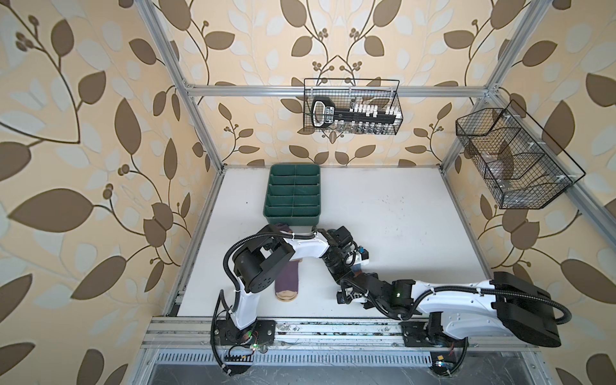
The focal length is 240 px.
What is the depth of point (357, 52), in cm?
84.1
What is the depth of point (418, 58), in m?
0.855
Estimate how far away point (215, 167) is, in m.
1.235
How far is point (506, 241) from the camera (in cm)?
86.7
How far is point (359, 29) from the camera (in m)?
0.789
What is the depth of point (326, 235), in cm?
71.0
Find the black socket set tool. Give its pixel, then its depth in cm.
(324, 114), 85.2 cm
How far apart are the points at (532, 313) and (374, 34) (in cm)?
86.0
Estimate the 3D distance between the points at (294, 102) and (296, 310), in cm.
79.7
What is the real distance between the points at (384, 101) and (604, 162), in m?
0.641
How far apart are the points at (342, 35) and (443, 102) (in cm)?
50.2
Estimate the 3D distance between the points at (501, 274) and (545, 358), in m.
0.530
